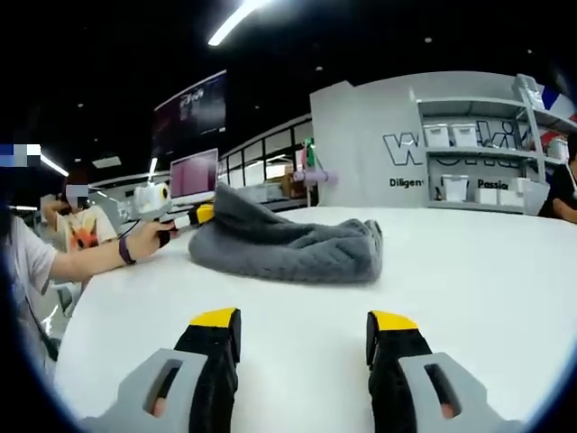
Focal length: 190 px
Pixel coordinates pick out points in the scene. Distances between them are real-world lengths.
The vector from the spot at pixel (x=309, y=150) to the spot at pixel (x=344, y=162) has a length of fifty-six centimetres.
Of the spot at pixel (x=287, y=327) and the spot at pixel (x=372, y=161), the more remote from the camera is the spot at pixel (x=372, y=161).
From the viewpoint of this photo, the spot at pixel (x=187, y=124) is seventy-five centimetres away.
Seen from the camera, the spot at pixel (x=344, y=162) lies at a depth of two hundred sixty-nine centimetres.
